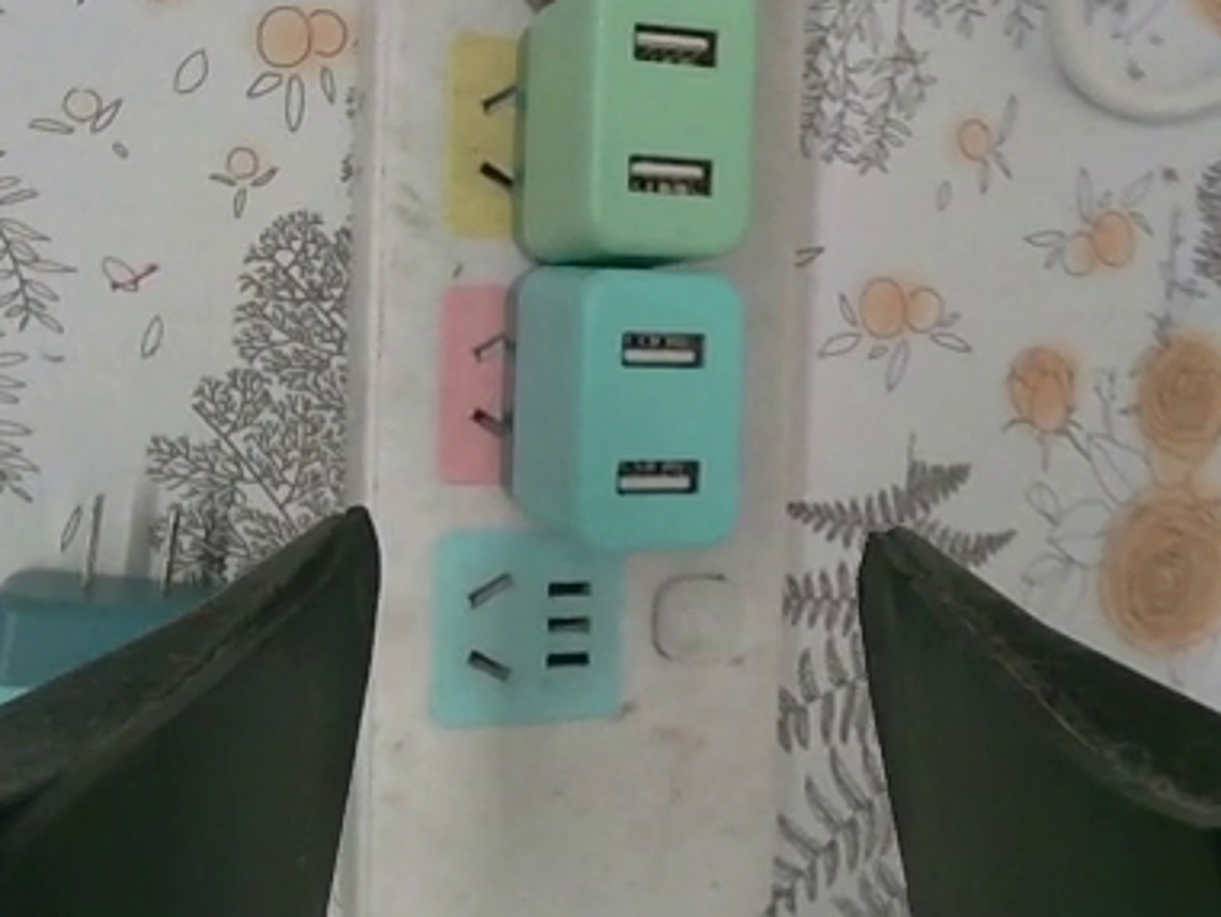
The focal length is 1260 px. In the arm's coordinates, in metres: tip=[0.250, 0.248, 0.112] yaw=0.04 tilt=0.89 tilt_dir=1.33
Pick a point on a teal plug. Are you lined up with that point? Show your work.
Teal plug: pixel (632, 412)
Spot straight below the gripper: (536, 514)
Error right in the image ≈ 0.011 m
Error up in the image ≈ 0.016 m
Image right, in the arm's axes = (cos(yaw), sin(yaw)) = (cos(0.04), sin(0.04)) = (0.999, 0.040)
Image up, in the arm's axes = (-sin(yaw), cos(yaw)) = (-0.040, 0.999)
Move = error right × image right + error up × image up = 0.011 × (0.999, 0.040) + 0.016 × (-0.040, 0.999) = (0.010, 0.016) m
Target = tip + move = (0.250, 0.248) + (0.010, 0.016) = (0.260, 0.264) m
Distance to move = √(0.010² + 0.016²) = 0.019 m
Lined up (within 0.02 m)? 0.019 < 0.02, so yes
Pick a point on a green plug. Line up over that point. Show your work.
Green plug: pixel (639, 117)
Spot straight below the gripper: (536, 514)
Error right in the image ≈ 0.010 m
Error up in the image ≈ 0.057 m
Image right, in the arm's axes = (cos(yaw), sin(yaw)) = (cos(0.04), sin(0.04)) = (0.999, 0.040)
Image up, in the arm's axes = (-sin(yaw), cos(yaw)) = (-0.040, 0.999)
Move = error right × image right + error up × image up = 0.010 × (0.999, 0.040) + 0.057 × (-0.040, 0.999) = (0.008, 0.057) m
Target = tip + move = (0.250, 0.248) + (0.008, 0.057) = (0.258, 0.305) m
Distance to move = √(0.008² + 0.057²) = 0.058 m
Already lined up (within 0.02 m)? 0.058 ≥ 0.02, so no
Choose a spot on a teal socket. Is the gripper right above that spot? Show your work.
Teal socket: pixel (536, 630)
Spot straight below the gripper: (536, 514)
Error right in the image ≈ 0.008 m
Error up in the image ≈ -0.024 m
Image right, in the arm's axes = (cos(yaw), sin(yaw)) = (cos(0.04), sin(0.04)) = (0.999, 0.040)
Image up, in the arm's axes = (-sin(yaw), cos(yaw)) = (-0.040, 0.999)
Move = error right × image right + error up × image up = 0.008 × (0.999, 0.040) + (-0.024) × (-0.040, 0.999) = (0.009, -0.024) m
Target = tip + move = (0.250, 0.248) + (0.009, -0.024) = (0.259, 0.224) m
Distance to move = √(0.009² + (-0.024)²) = 0.026 m
Lined up (within 0.02 m)? 0.026 ≥ 0.02, so no
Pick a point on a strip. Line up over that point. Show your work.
Strip: pixel (562, 828)
Spot straight below the gripper: (536, 514)
Error right in the image ≈ 0.013 m
Error up in the image ≈ -0.060 m
Image right, in the arm's axes = (cos(yaw), sin(yaw)) = (cos(0.04), sin(0.04)) = (0.999, 0.040)
Image up, in the arm's axes = (-sin(yaw), cos(yaw)) = (-0.040, 0.999)
Move = error right × image right + error up × image up = 0.013 × (0.999, 0.040) + (-0.060) × (-0.040, 0.999) = (0.015, -0.059) m
Target = tip + move = (0.250, 0.248) + (0.015, -0.059) = (0.265, 0.189) m
Distance to move = √(0.015² + (-0.059)²) = 0.061 m
Already lined up (within 0.02 m)? 0.061 ≥ 0.02, so no
